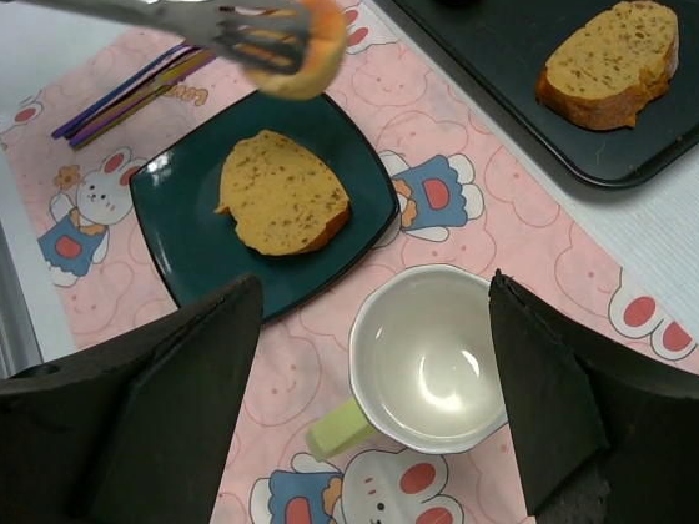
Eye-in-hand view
Q1. If an object sitting exactly at the photo's centre swapped places with the teal plate at <197, 250>, which way would that object move, left or right?
A1. left

Q2. To drag the teal plate at <197, 250> toward the middle of the image, which side of it do you hold, left or right?
A2. right

Q3. Is the part of the pink placemat at <477, 215> lost if only the left half of the frame is kept?
A3. yes

Q4. If the pink placemat at <477, 215> were nudged toward the picture's centre line, which way would it travel, right or left?
A4. left

